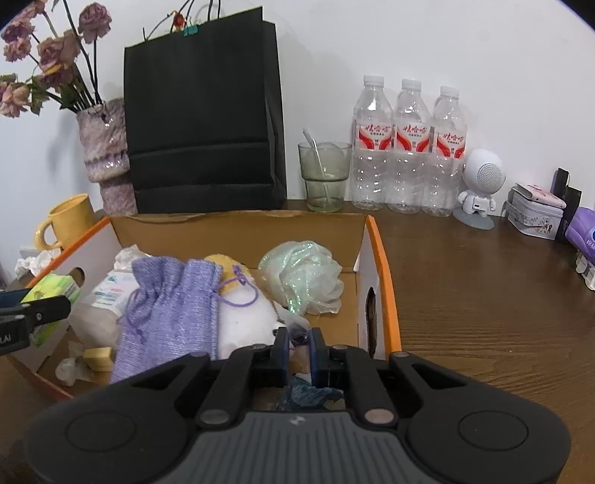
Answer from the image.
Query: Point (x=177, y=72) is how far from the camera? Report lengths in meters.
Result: About 0.334 meters.
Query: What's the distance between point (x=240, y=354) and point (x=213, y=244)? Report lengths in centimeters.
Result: Just about 23.6 centimeters.
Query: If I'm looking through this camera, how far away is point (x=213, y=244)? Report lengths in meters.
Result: 0.307 meters from the camera.
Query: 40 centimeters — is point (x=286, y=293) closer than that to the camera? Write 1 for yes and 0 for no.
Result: 1
